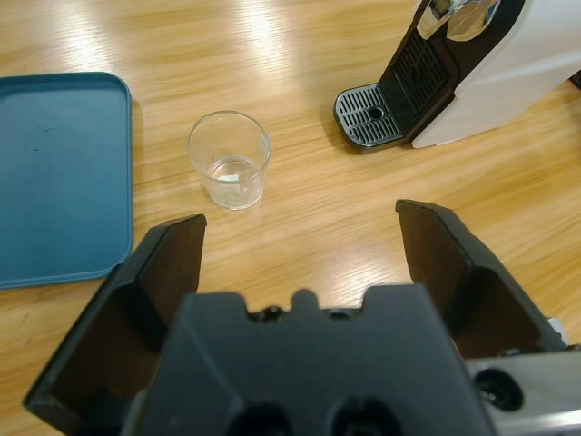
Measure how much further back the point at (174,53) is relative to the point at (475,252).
Approximately 264 millimeters.

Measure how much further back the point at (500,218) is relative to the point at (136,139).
Approximately 63 millimeters.

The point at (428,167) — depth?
Approximately 369 millimeters.

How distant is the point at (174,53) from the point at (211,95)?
Approximately 77 millimeters.

